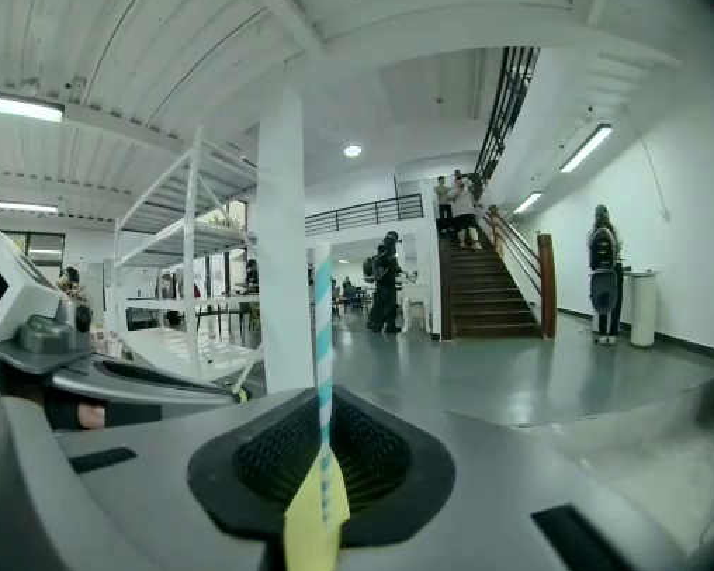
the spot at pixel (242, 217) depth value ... 23.5 feet.
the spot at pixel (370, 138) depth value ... 19.2 feet.
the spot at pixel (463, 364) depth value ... 6.4 feet.
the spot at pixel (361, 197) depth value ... 24.1 feet.
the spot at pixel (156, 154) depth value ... 5.6 feet.
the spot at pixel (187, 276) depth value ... 2.7 feet.
